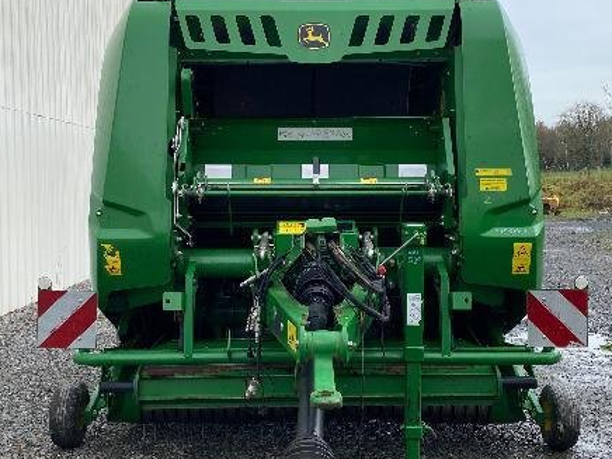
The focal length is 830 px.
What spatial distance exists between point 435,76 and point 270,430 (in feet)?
7.98

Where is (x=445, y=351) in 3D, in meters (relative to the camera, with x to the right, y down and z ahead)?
(0.72, 0.63, 4.30)

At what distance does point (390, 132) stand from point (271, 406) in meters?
1.89

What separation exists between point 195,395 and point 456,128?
204 centimetres

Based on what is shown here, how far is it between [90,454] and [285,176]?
1.95 metres

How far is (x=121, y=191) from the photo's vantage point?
4.46 meters

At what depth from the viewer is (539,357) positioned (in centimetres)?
427

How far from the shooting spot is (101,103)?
15.7 feet

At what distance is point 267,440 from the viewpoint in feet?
16.2

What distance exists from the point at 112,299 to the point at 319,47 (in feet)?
5.98

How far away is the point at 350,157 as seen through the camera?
515cm

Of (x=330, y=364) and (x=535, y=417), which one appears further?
(x=535, y=417)

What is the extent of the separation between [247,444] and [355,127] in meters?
2.03

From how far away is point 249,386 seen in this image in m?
4.21

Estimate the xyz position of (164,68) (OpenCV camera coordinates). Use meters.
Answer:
(-0.78, -0.89, 4.57)

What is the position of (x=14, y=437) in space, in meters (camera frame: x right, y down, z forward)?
(-1.76, 1.26, 5.05)

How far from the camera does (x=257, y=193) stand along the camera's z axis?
4.75m

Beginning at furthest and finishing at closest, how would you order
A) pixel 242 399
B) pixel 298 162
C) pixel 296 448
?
1. pixel 298 162
2. pixel 242 399
3. pixel 296 448

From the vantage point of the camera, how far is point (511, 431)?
517 centimetres

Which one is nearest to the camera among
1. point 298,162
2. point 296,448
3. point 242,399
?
point 296,448

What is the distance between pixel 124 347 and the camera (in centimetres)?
496

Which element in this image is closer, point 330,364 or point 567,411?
point 330,364
